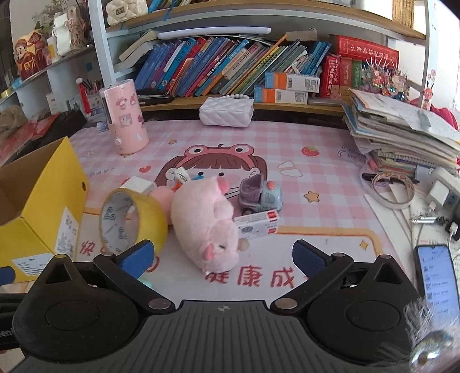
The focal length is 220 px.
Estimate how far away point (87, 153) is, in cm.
48.5
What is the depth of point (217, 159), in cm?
39.7
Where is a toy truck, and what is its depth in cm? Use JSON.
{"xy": [260, 193], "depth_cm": 26.7}
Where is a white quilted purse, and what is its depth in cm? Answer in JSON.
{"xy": [227, 112], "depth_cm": 46.0}
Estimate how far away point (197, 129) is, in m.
0.506
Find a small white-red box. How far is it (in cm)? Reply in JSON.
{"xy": [257, 225], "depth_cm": 24.4}
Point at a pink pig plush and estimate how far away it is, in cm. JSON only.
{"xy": [204, 226], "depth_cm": 20.8}
